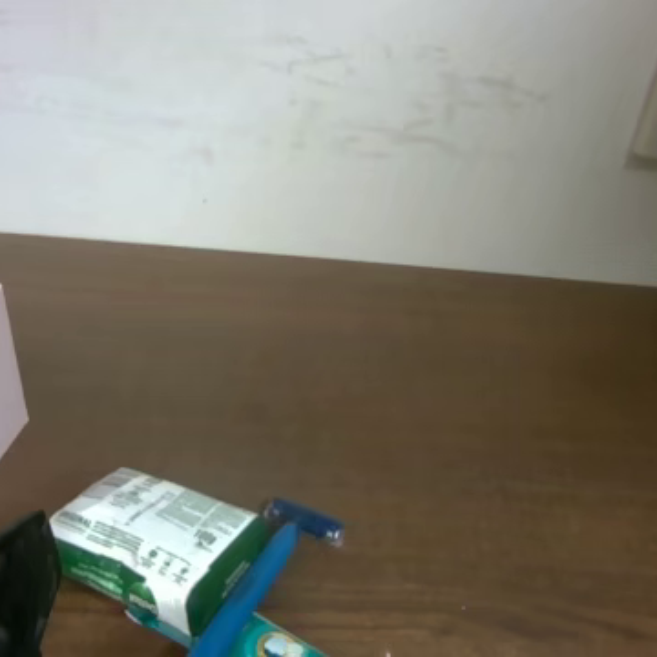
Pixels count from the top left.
Prompt: Give me the in-plane correction for aiming the gripper at the blue razor located at (269,561). Roughly is fine. Answer in a sentence.
Response: Slide 3cm to the left and 13cm down.

Prompt: How far are the gripper fingertips from the green-white box located at (156,537)? Roughly is fine. Tell me briefly.
Response: 18cm.

